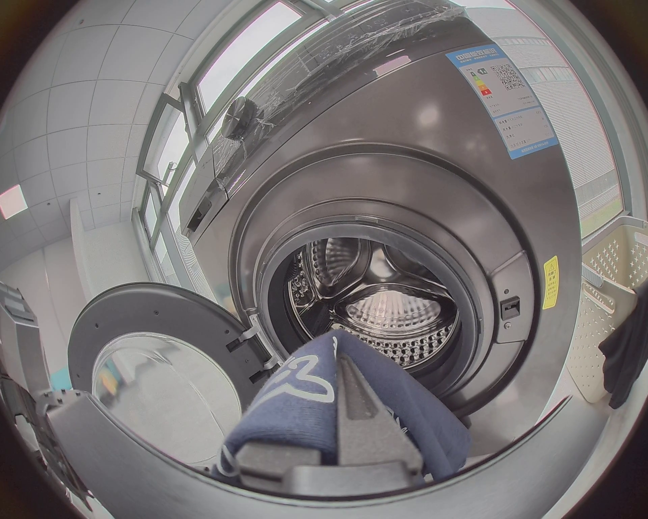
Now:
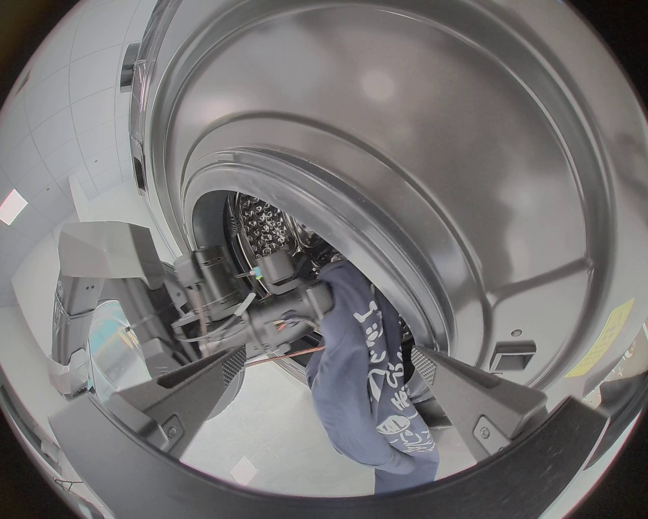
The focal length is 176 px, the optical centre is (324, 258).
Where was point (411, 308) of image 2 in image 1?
[458, 281]
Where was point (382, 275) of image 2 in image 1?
[447, 267]
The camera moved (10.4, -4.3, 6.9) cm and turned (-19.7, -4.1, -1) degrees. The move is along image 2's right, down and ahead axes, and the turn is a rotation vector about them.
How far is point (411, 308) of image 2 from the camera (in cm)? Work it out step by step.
In image 1: (458, 281)
Lens distortion: too large to triangulate
Depth ≈ 6.4 cm
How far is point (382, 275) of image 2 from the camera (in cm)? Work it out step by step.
In image 1: (447, 267)
Lens distortion: too large to triangulate
Depth ≈ 6.0 cm
